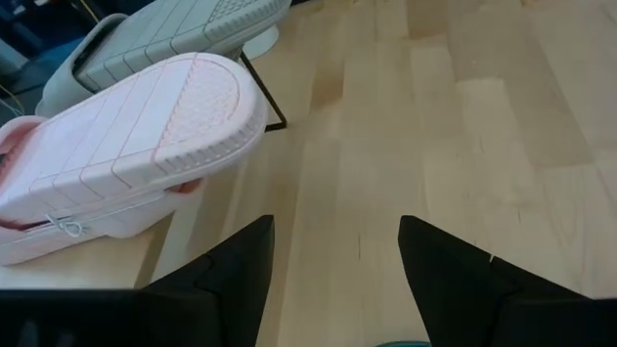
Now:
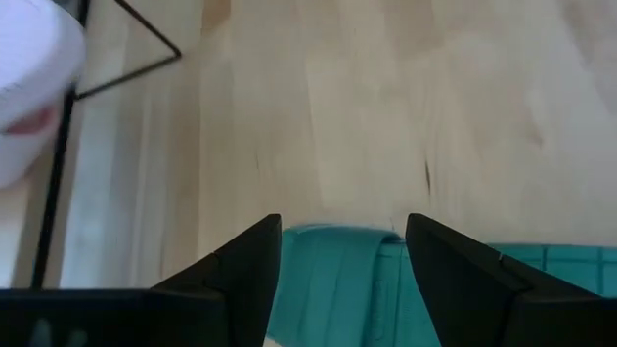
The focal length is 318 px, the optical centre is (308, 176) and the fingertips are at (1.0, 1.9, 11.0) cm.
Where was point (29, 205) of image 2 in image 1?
[144, 261]
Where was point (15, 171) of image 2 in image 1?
[144, 223]
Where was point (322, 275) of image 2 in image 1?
out of view
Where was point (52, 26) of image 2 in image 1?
[251, 92]
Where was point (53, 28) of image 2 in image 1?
[252, 94]
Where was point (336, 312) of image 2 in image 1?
out of view
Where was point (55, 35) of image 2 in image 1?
[253, 100]
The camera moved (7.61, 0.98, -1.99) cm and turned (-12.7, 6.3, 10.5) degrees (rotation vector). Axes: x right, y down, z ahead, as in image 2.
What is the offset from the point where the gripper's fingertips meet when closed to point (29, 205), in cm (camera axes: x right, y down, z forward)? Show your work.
Same point in image 1: (144, 261)
Lens distortion: small
With the camera's turn undone = (144, 261) rotated by (12.7, -6.3, -10.5) degrees = (118, 224)
Disparity in x = 118 - 29 = 89 px
Pixels from centre = 118 - 308 = -190 px
Depth = (focal length × move right - pixels from centre × move ahead) / disparity = (318 × 7.61 - (-190) × (-1.99)) / 89 = (2419.98 - 378.1) / 89 = 2041.88 / 89 = 22.9 cm
Right of the camera ≈ -20.4 cm
Down from the camera ≈ 2.1 cm
From the fingertips = (right, down, depth) - fingertips = (-20.4, 2.1, 22.9) - (1.0, 1.9, 11.0) = (-21.4, 0.2, 11.9) cm
If I closed now, would that point be between the fingertips? no
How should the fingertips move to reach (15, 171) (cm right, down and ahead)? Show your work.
Same point in image 1: (144, 223)
Lens distortion: small
With the camera's turn undone = (144, 223) rotated by (12.7, -6.3, -10.5) degrees = (106, 187)
Disparity in x = 106 - 15 = 91 px
Pixels from centre = 106 - 308 = -202 px
Depth = (focal length × move right - pixels from centre × move ahead) / disparity = (318 × 7.61 - (-202) × (-1.99)) / 91 = (2419.98 - 401.98) / 91 = 2018 / 91 = 22.2 cm
Right of the camera ≈ -20.8 cm
Down from the camera ≈ -0.4 cm
From the fingertips = (right, down, depth) - fingertips = (-20.8, -0.4, 22.2) - (1.0, 1.9, 11.0) = (-21.8, -2.3, 11.2) cm
If I closed now, would that point be between the fingertips? no
